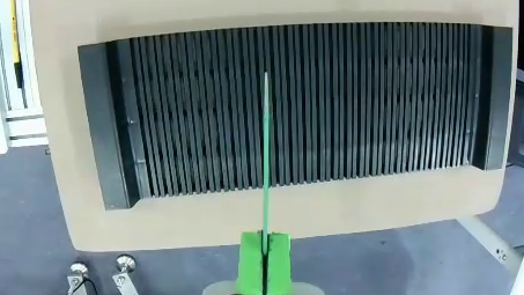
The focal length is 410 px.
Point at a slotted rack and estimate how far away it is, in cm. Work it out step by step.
Location: (349, 105)
Endpoints: (292, 24), (310, 183)
Apparent size = √((310 - 292)² + (183 - 24)²) = 160 px
Physical size ≈ 17.7 cm
Depth = focal length · physical size / apparent size = 410 · 17.7 / 160 = 45.4 cm
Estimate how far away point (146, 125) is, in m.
0.427
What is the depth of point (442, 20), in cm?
44.9
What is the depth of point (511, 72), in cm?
43.0
